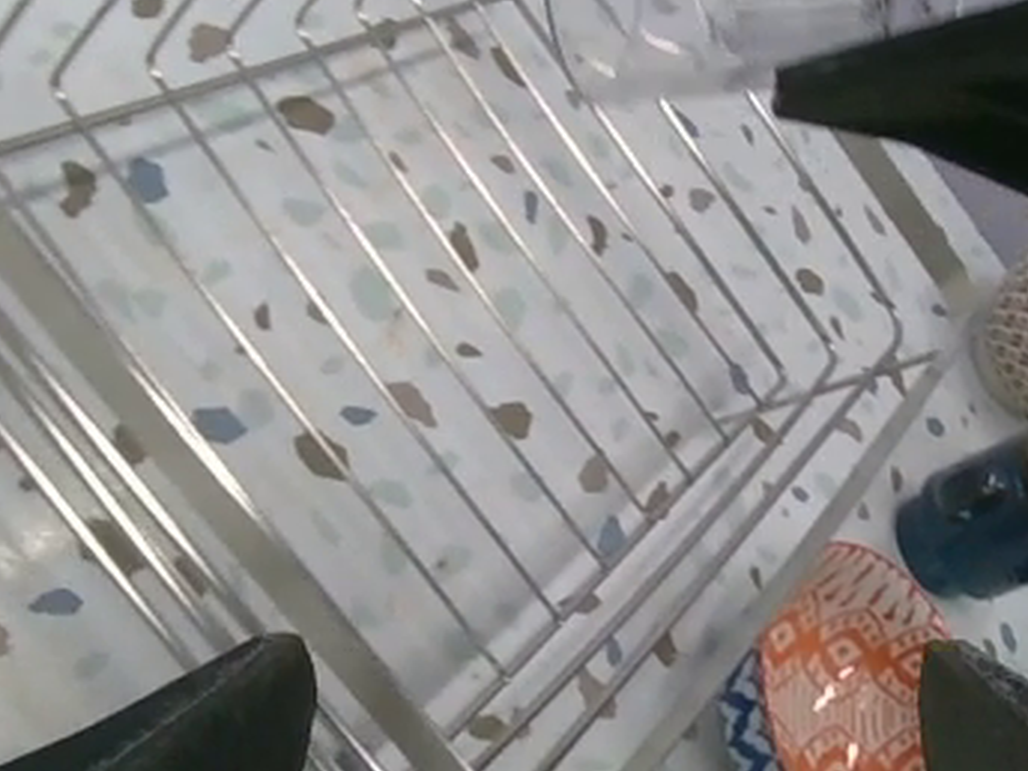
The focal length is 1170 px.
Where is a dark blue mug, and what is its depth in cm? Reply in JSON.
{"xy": [1011, 518], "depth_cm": 49.6}
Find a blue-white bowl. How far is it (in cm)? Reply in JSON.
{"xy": [748, 727], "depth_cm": 37.4}
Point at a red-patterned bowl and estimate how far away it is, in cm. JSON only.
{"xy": [847, 641], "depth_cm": 45.7}
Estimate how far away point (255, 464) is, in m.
0.342
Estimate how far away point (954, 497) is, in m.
0.523
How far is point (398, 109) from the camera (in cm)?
43.7
